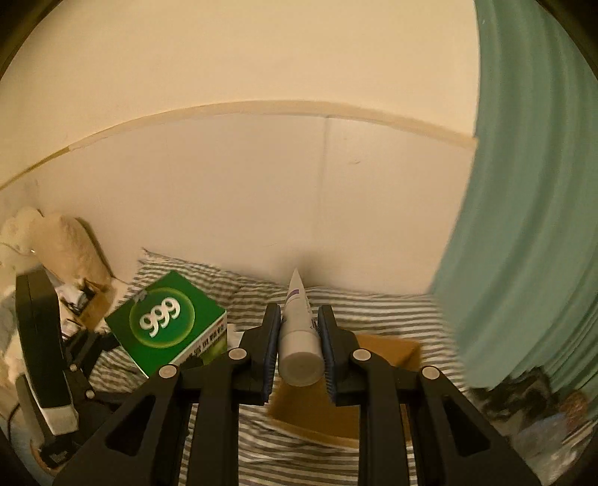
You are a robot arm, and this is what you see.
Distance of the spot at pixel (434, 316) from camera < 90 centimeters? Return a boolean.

True

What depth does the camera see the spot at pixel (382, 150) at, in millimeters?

396

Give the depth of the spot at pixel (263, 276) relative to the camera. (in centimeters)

60.6

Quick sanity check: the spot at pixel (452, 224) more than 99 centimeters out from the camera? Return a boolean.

False

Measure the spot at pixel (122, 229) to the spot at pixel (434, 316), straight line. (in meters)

0.972

